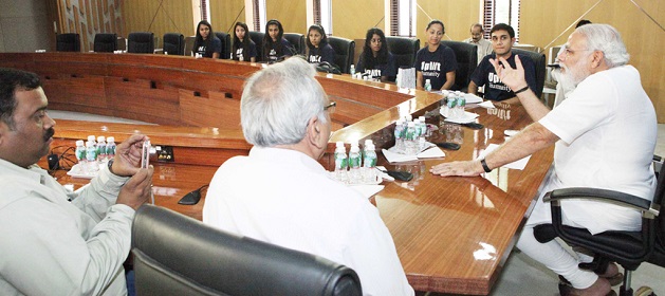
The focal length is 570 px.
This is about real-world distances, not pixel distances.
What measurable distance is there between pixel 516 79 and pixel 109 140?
183cm

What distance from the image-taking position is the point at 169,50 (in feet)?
25.2

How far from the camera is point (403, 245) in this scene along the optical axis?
62.9 inches

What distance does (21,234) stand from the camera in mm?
1207

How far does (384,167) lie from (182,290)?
143cm

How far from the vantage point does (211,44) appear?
7.46 m

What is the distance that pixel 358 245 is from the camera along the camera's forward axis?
3.46ft

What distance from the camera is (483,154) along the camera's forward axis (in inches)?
92.5

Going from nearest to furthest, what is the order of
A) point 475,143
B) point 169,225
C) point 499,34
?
point 169,225
point 475,143
point 499,34

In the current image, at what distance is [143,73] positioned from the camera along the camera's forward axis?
20.4 ft

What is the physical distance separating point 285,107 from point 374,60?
413cm

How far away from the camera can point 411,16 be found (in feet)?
24.8

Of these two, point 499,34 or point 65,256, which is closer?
point 65,256

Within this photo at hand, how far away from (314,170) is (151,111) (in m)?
5.43

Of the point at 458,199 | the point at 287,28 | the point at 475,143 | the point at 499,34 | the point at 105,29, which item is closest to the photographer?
the point at 458,199

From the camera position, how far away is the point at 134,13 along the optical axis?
35.2 ft

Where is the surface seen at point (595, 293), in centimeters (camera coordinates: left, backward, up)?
(-107, -231, -59)

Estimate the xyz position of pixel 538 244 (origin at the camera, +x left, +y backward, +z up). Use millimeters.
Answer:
(-817, -2254, -384)

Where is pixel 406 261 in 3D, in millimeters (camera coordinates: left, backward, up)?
(-195, -1500, -300)

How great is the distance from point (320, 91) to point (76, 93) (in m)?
6.40

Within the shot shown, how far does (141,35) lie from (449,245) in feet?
23.6

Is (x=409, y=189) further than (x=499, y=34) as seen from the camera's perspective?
No

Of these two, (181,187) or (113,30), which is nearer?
(181,187)
